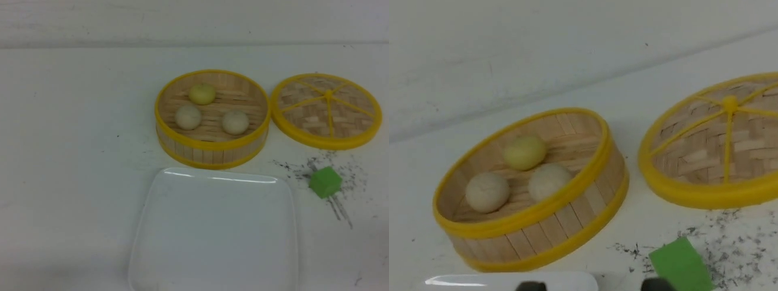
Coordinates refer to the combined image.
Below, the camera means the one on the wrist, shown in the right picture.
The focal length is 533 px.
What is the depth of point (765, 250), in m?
0.41
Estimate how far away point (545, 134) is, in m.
0.62
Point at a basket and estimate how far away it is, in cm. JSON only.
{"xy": [535, 238], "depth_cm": 48.6}
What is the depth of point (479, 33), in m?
0.74
